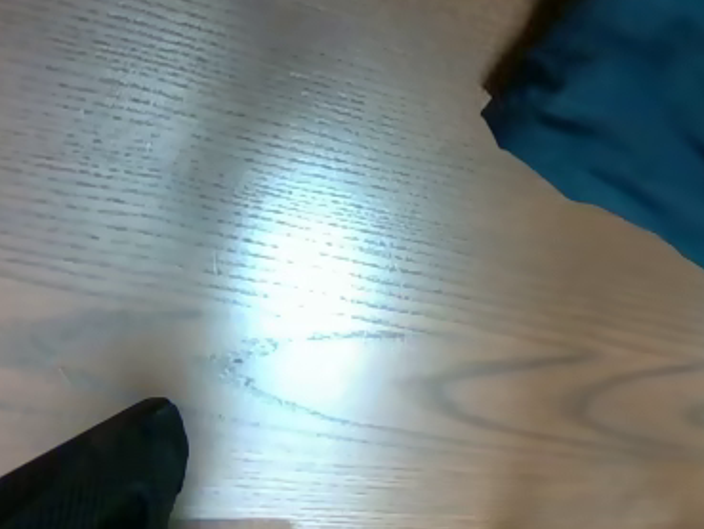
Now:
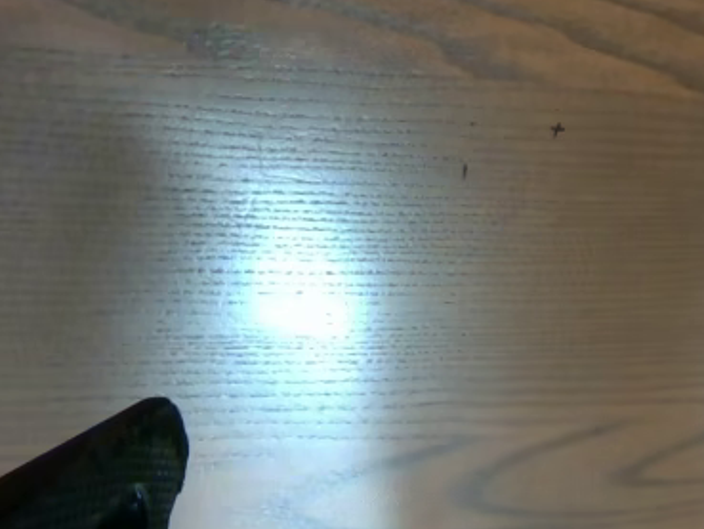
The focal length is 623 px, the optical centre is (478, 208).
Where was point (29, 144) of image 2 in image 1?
[391, 43]
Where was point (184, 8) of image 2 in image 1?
out of view
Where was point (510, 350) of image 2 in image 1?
[651, 283]
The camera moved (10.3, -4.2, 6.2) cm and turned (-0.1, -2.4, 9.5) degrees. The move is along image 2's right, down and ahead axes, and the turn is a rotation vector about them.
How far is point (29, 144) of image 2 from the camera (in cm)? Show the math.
Same point in image 1: (391, 43)
Lens distortion: small
Corrected for the turn = (391, 43) rotated by (0.1, 2.4, -9.5) degrees = (391, 57)
Shift in x = 391 - 29 = 362 px
Pixels from centre = 391 - 478 = -87 px
Depth = (focal length * move right - pixels from centre * move ahead) / shift = (623 * 10.3 - (-87) * 6.2) / 362 = (6416.9 - (-539.4)) / 362 = 6956.3 / 362 = 19.2 cm
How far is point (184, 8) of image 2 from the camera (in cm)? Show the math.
Same point in image 1: out of view, so can't triangulate
Depth ~ 18.2 cm
